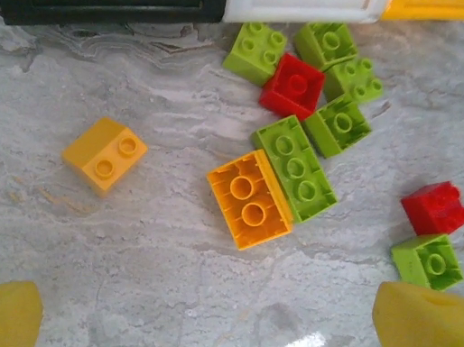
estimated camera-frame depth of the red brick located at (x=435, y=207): 0.24m
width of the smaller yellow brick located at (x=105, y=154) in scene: 0.03m
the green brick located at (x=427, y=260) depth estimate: 0.23m
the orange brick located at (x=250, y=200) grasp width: 0.03m
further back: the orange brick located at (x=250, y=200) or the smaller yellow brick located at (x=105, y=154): The orange brick
